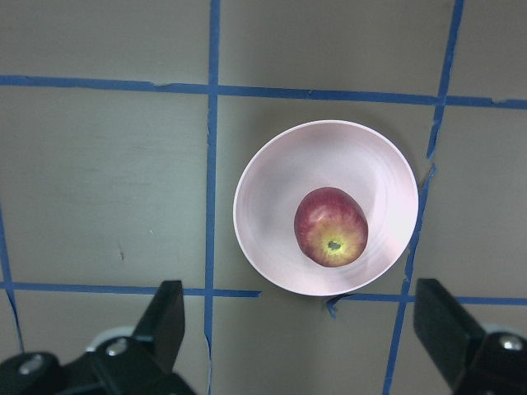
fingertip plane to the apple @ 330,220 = 0.20 meters.
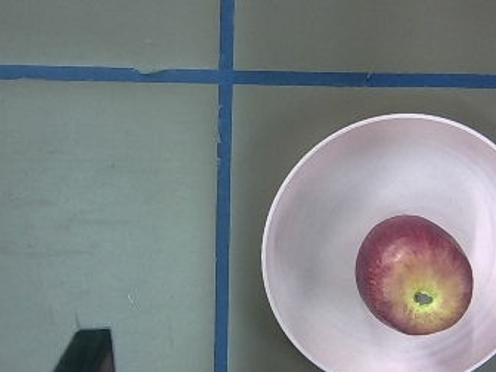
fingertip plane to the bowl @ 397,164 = 0.33 meters.
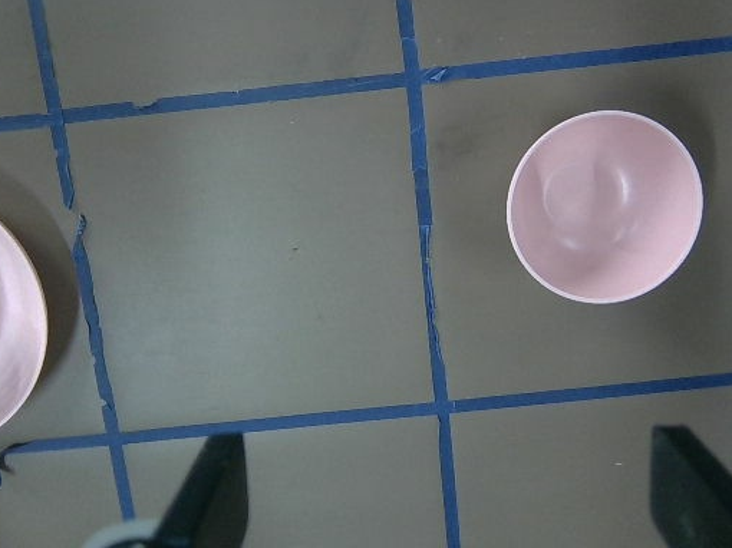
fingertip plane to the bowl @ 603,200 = 0.30 meters.
